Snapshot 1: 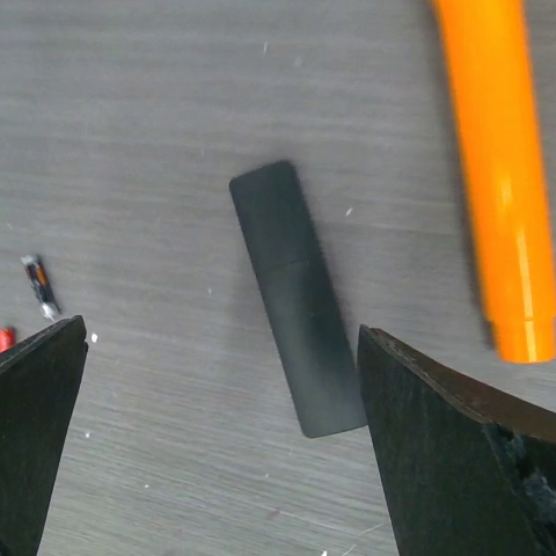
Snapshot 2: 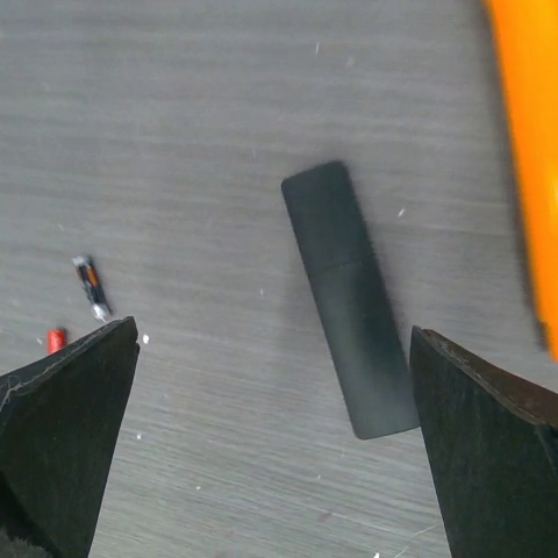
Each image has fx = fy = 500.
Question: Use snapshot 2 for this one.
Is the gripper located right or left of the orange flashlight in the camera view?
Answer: left

